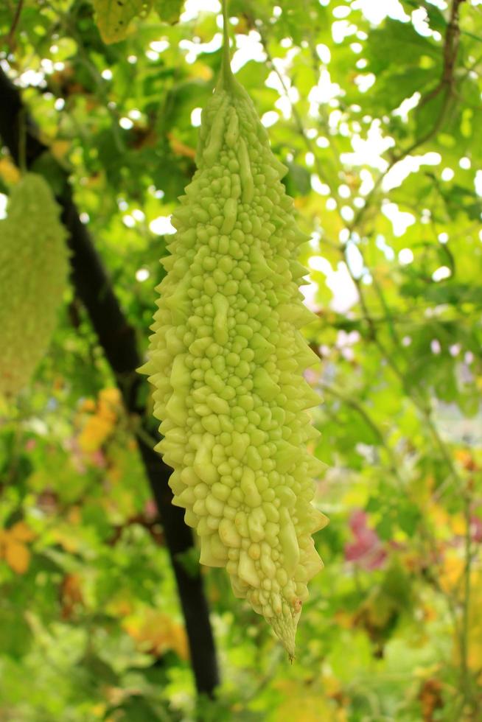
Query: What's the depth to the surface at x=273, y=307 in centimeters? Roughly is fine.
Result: around 44 cm
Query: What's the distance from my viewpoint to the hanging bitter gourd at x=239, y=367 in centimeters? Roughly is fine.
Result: around 42 cm
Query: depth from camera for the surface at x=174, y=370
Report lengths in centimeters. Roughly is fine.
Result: around 42 cm
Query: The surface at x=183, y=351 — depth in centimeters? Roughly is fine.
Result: around 43 cm
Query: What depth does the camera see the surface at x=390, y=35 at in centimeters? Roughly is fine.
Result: around 58 cm
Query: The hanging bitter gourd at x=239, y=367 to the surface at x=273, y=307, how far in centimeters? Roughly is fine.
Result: around 3 cm
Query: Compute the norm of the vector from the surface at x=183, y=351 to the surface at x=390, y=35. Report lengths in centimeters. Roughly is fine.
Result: around 26 cm
